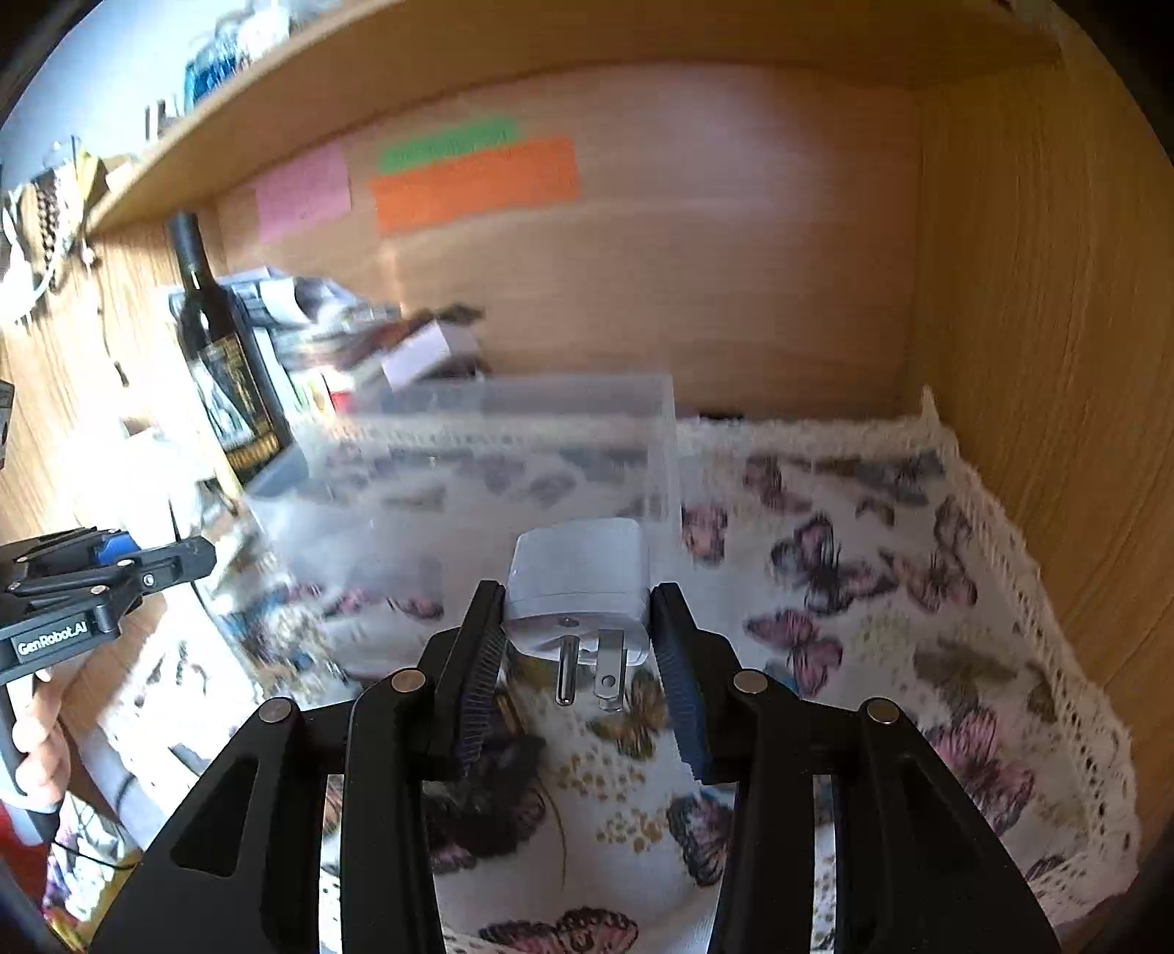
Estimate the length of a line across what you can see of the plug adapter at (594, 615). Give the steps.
Real span ~ 3.4 cm
Edge pixels: (505, 615), (648, 615)
Span in pixels = 648 - 505 = 143 px
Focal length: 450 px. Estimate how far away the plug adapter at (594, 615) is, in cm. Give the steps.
Depth = focal length * real span / span in pixels = 450 * 3.4 / 143 = 10.7 cm
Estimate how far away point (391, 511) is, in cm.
32.0
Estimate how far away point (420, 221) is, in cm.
36.5
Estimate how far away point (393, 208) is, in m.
0.358
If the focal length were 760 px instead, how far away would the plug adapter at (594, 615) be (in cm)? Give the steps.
Depth = focal length * real span / span in pixels = 760 * 3.4 / 143 = 18.1 cm
